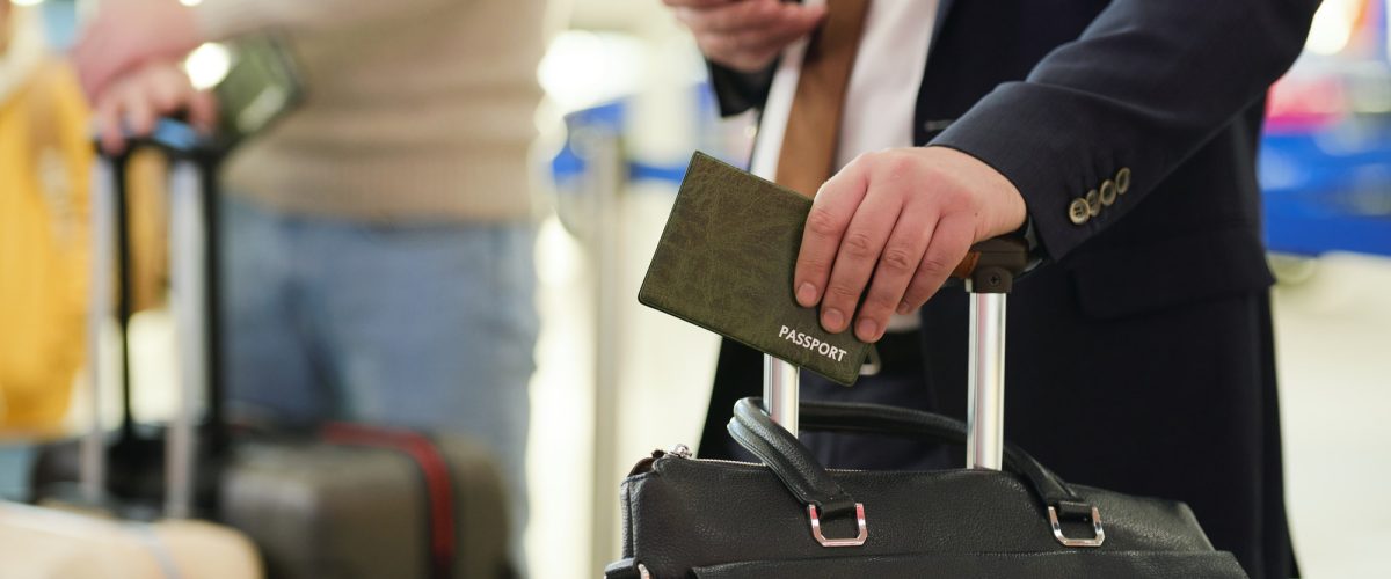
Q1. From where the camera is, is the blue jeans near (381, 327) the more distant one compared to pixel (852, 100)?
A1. yes

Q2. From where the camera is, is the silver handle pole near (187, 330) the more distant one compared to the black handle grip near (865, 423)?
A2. yes

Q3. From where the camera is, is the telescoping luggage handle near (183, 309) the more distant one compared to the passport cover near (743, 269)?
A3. yes

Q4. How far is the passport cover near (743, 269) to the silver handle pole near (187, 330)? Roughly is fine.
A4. 101 cm

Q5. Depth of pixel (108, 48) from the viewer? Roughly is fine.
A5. 212 cm

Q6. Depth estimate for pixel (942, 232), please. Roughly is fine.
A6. 118 cm

